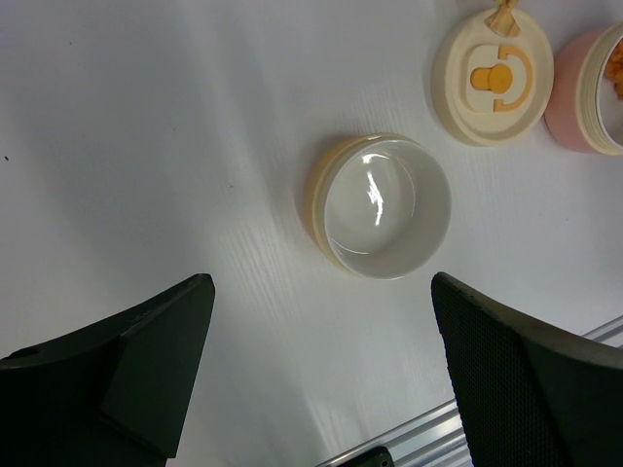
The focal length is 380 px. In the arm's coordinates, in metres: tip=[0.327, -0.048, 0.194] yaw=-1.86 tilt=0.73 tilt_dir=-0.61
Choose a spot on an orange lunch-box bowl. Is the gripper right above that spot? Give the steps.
Orange lunch-box bowl: at (585, 109)
Spot straight below the gripper: (263, 220)
Error right in the picture ≈ 0.277 m
Error up in the picture ≈ 0.092 m
Picture right, in the arm's axes = (cos(yaw), sin(yaw)) = (cos(-1.86), sin(-1.86)) = (-0.285, -0.958)
Picture up, in the arm's axes = (-sin(yaw), cos(yaw)) = (0.958, -0.285)
Move = error right × picture right + error up × picture up = 0.277 × (-0.285, -0.958) + 0.092 × (0.958, -0.285) = (0.009, -0.292) m
New position = tip + move = (0.327, -0.048) + (0.009, -0.292) = (0.336, -0.340) m
Length of the move = √(0.009² + (-0.292)²) = 0.292 m
Lined up (within 0.02 m)? 0.292 ≥ 0.02, so no
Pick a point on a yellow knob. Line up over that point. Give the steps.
Yellow knob: at (496, 78)
Spot straight below the gripper: (263, 220)
Error right in the picture ≈ 0.205 m
Error up in the picture ≈ 0.120 m
Picture right, in the arm's axes = (cos(yaw), sin(yaw)) = (cos(-1.86), sin(-1.86)) = (-0.285, -0.958)
Picture up, in the arm's axes = (-sin(yaw), cos(yaw)) = (0.958, -0.285)
Move = error right × picture right + error up × picture up = 0.205 × (-0.285, -0.958) + 0.120 × (0.958, -0.285) = (0.057, -0.231) m
New position = tip + move = (0.327, -0.048) + (0.057, -0.231) = (0.384, -0.279) m
Length of the move = √(0.057² + (-0.231)²) = 0.238 m
Lined up before moving (within 0.02 m)? 0.238 ≥ 0.02, so no
